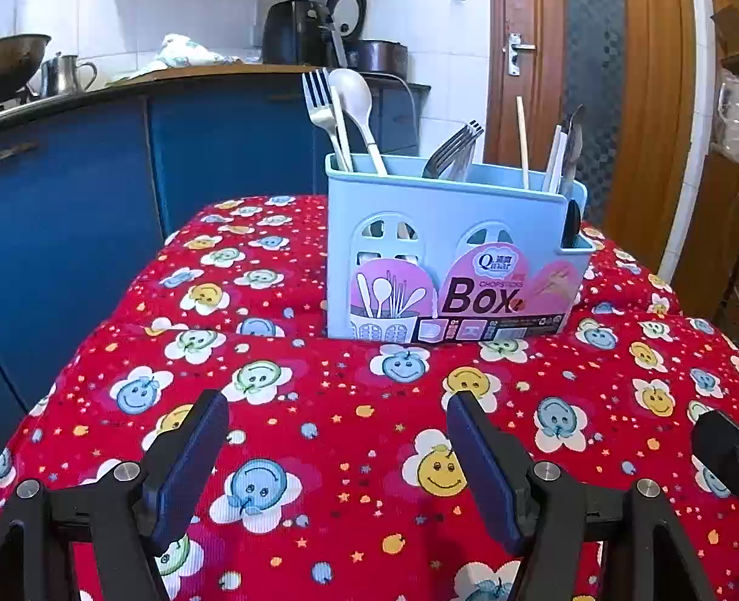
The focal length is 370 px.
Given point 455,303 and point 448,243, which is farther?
point 455,303

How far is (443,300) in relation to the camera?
0.228 m

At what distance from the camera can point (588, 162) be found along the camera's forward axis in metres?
1.218

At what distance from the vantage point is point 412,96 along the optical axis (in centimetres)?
136.5

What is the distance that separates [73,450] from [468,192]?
25.6cm

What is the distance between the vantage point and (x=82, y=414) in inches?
6.36

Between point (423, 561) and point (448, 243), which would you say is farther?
point (448, 243)

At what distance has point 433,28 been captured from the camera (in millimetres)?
1251

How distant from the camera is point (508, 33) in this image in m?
1.106

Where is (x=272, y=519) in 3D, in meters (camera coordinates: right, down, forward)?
(-0.039, 0.093, 0.135)

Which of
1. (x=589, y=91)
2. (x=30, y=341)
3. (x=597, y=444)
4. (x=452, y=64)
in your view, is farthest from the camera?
(x=452, y=64)

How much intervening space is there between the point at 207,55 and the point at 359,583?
31.35 inches

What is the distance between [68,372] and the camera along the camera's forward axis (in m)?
0.187

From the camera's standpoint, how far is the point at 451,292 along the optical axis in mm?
225

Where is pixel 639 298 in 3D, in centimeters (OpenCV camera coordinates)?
(28.9, -0.1, 32.4)

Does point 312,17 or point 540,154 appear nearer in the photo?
point 312,17

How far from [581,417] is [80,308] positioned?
2.197 ft

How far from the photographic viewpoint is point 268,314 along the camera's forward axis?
28.2 centimetres

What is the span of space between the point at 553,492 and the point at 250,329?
0.236m

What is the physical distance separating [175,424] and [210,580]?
0.090 metres

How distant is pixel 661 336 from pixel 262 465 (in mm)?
318

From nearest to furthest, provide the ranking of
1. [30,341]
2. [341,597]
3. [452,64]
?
1. [341,597]
2. [30,341]
3. [452,64]

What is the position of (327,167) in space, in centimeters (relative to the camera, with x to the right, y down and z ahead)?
(-2.3, -7.5, 20.1)
